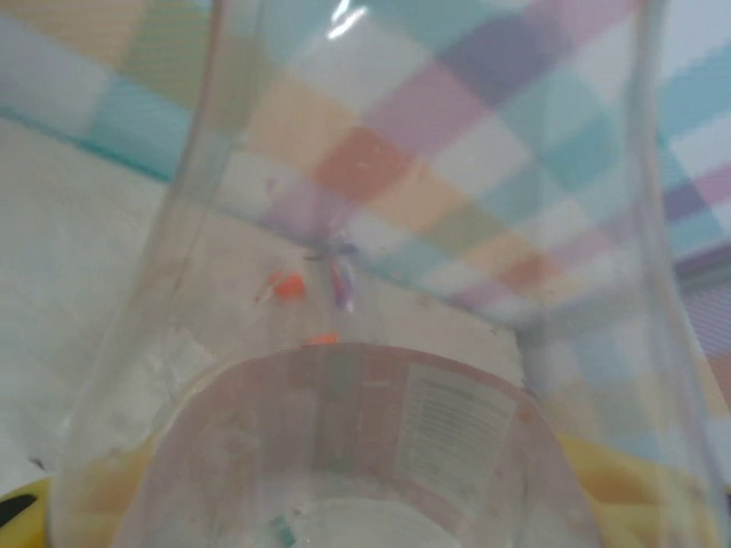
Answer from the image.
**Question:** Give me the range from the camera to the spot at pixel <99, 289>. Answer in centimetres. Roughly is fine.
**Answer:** 35 centimetres

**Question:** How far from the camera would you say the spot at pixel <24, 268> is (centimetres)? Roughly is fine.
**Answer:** 32 centimetres

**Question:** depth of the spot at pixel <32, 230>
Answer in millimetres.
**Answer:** 333 millimetres

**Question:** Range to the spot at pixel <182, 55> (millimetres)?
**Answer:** 333 millimetres

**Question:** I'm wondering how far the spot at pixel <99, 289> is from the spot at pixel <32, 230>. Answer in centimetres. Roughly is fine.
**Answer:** 6 centimetres

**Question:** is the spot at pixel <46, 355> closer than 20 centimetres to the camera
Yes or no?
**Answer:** No

